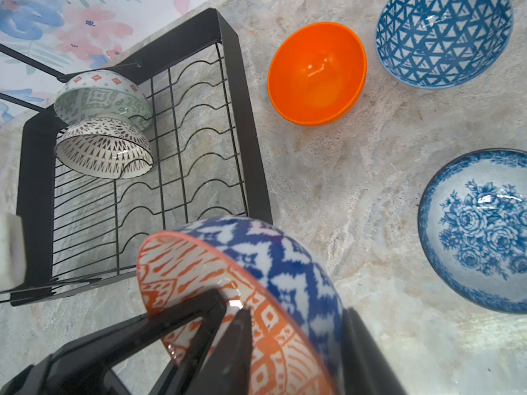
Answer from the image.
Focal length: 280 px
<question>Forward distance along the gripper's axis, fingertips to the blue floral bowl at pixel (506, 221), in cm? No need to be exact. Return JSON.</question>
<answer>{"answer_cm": 14}</answer>
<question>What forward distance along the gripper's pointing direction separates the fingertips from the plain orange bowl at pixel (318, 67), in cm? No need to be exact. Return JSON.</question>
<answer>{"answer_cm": 28}</answer>
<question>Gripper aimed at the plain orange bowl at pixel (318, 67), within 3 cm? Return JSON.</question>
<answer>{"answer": false}</answer>
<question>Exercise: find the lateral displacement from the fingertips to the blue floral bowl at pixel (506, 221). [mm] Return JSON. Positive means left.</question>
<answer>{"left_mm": -195}</answer>
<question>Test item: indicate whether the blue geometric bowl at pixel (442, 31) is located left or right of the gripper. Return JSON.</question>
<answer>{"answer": "right"}</answer>
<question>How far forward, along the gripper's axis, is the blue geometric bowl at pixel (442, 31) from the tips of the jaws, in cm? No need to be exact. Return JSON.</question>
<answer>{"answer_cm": 27}</answer>
